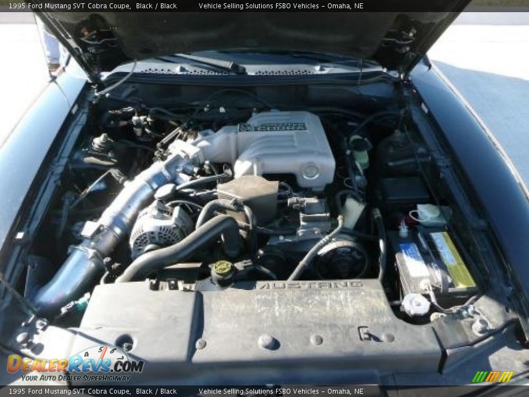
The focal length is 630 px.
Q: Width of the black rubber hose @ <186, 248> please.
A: 0.04 metres
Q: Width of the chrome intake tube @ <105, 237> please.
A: 0.08 metres
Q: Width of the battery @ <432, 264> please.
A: 0.19 metres
